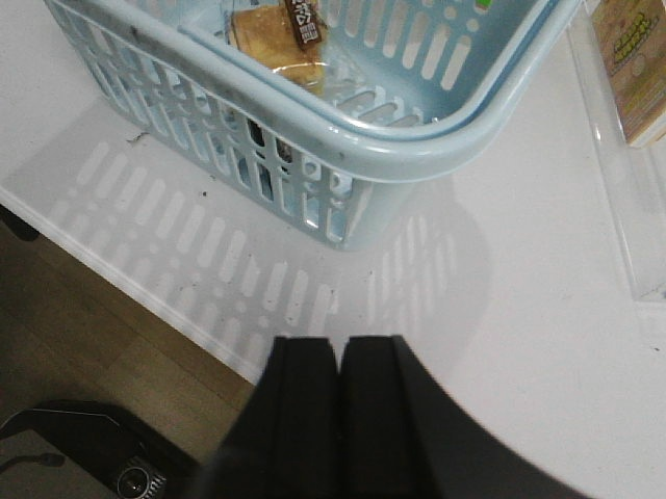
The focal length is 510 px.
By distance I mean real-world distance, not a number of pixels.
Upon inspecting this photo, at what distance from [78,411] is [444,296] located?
0.990 metres

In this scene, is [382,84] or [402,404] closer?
[402,404]

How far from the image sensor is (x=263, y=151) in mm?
302

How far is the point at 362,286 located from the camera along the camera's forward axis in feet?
1.262

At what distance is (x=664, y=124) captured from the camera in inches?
16.63

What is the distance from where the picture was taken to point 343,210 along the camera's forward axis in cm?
31.5

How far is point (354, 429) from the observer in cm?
8.5

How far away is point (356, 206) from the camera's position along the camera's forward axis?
29.6 cm

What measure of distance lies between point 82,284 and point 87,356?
0.173 metres

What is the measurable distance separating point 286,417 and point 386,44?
0.404 m

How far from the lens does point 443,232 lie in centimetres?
40.9

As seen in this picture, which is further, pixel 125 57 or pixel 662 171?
pixel 662 171

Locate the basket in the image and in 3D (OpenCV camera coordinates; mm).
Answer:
(343, 136), at (6, -41, 209)

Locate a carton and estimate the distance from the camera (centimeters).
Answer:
[634, 74], 44.3 centimeters

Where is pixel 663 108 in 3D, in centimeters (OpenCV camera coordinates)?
(26.3, -10.2, 40.7)

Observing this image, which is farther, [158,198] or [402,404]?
[158,198]

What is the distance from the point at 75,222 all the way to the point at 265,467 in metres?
0.363

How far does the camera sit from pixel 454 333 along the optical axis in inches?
14.83

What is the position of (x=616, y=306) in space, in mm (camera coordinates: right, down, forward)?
(219, 53, 396)
